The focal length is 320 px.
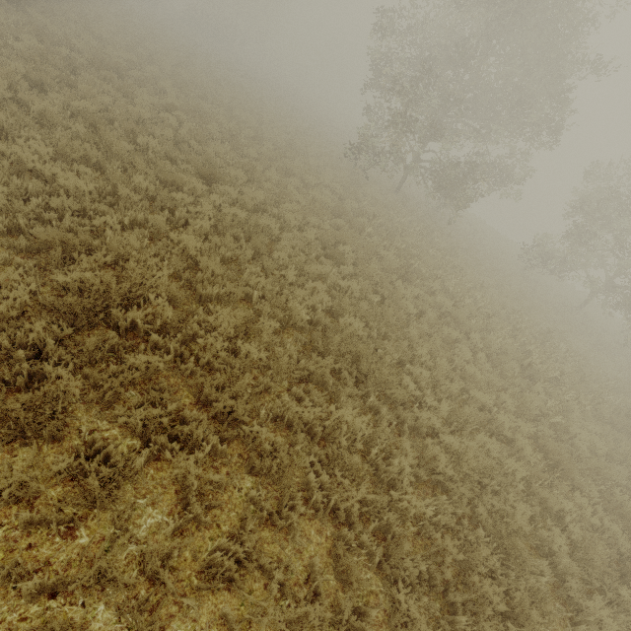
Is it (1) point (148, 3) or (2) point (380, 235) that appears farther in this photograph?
(1) point (148, 3)

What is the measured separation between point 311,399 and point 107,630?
11.1 feet

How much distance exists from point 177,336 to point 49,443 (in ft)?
6.24

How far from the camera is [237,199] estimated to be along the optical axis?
992cm

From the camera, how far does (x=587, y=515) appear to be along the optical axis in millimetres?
6047

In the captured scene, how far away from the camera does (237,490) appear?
3.94 m

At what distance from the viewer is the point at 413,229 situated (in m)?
15.7

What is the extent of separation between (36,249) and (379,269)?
354 inches

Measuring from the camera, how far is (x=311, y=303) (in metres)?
7.12

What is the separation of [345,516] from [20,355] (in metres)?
4.43

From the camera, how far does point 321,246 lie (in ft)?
34.7

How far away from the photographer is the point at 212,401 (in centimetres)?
452

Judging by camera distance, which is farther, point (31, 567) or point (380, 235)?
point (380, 235)

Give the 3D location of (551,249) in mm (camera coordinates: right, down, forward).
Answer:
(15483, -4299, 20688)

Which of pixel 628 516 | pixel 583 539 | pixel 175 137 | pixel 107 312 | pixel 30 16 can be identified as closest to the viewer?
pixel 107 312

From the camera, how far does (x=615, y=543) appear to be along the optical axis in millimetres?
6500

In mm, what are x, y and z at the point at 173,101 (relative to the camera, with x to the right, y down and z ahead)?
(-5934, -8932, 13141)

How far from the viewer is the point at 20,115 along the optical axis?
6965 millimetres

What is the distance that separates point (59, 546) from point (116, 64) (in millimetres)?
17264

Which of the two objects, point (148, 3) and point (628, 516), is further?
point (148, 3)

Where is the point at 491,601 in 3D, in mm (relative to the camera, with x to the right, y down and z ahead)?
(2384, 3879, 4273)

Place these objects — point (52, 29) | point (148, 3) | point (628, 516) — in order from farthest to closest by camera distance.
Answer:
point (148, 3) → point (52, 29) → point (628, 516)
